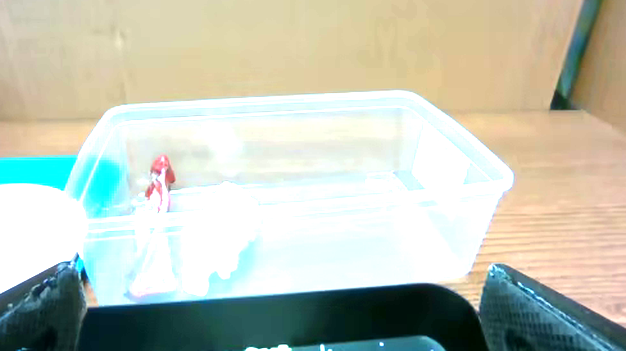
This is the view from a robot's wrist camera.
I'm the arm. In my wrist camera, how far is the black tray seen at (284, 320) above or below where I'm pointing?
Down: 15.6 cm

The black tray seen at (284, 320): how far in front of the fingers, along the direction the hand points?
12.6 cm

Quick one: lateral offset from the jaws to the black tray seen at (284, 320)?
Right: 0.2 cm

